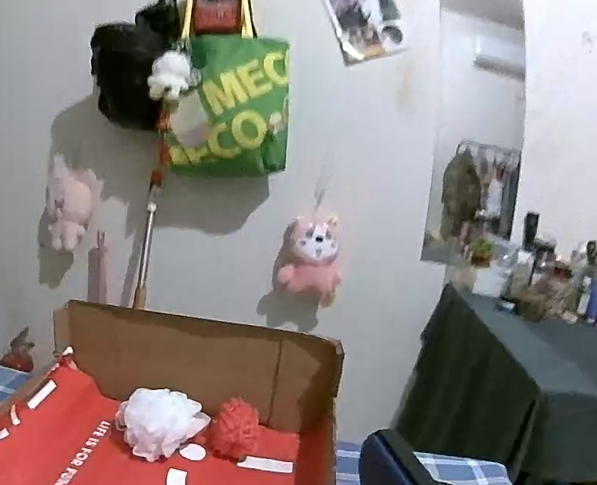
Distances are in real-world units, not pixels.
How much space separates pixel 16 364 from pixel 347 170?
1275mm

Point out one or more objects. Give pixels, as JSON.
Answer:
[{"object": "red-lined box", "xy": [315, 423]}]

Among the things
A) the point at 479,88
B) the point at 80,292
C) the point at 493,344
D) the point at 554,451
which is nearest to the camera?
the point at 554,451

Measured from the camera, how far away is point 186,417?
477mm

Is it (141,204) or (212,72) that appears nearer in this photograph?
(212,72)

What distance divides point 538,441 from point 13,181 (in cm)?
165.2

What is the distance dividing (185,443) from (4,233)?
1.29 m

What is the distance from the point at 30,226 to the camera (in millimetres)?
1394

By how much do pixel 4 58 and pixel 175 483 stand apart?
151.0 cm

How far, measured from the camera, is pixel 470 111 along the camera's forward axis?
4.311ft

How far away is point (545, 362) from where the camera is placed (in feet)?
2.85

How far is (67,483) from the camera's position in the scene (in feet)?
1.28

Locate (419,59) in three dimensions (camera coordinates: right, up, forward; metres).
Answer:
(0.383, 0.537, 1.291)

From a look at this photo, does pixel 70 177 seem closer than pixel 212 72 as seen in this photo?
No

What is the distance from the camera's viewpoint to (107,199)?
1.38 m

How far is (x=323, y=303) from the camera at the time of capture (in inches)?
53.72

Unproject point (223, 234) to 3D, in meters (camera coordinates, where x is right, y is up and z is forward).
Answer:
(-0.224, 0.026, 1.393)

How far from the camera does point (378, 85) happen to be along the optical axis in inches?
51.44
